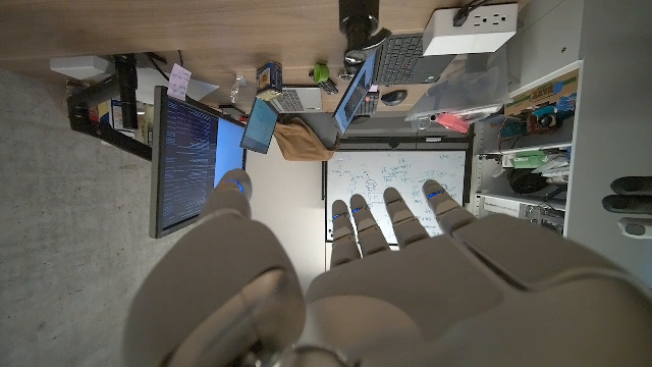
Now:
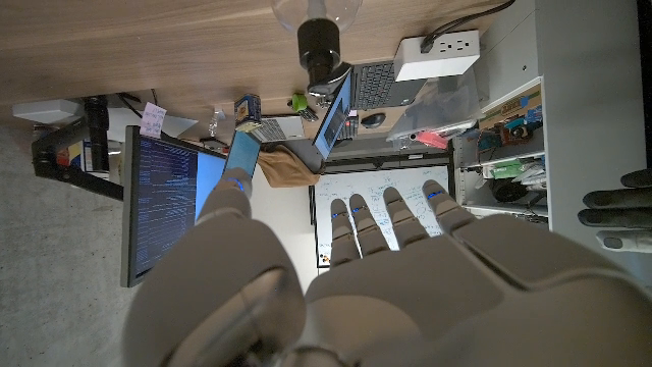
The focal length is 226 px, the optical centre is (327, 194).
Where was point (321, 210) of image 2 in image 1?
[332, 188]
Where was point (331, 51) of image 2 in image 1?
[370, 17]
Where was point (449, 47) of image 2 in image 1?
[484, 21]
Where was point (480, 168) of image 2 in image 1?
[500, 156]
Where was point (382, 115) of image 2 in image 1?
[404, 92]
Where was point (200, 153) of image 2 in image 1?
[220, 119]
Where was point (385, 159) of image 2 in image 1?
[401, 140]
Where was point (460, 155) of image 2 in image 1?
[481, 141]
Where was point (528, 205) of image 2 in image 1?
[545, 198]
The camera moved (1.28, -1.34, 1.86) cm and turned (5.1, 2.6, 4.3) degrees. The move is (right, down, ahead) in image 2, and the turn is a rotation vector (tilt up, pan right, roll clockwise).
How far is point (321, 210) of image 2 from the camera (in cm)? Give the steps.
In image 1: (332, 188)
Lens distortion: small
Corrected for the turn = (332, 188) rotated by (-5.1, -2.6, -4.3) degrees = (322, 208)
Parallax in y = 208 − 210 = -2 px, too small to triangulate
Depth by eye ≈ 204.4 cm
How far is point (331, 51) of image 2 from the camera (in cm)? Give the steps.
In image 1: (370, 17)
Lens distortion: small, but non-square pixels can throw off triangulation
Depth by eye ≈ 15.7 cm
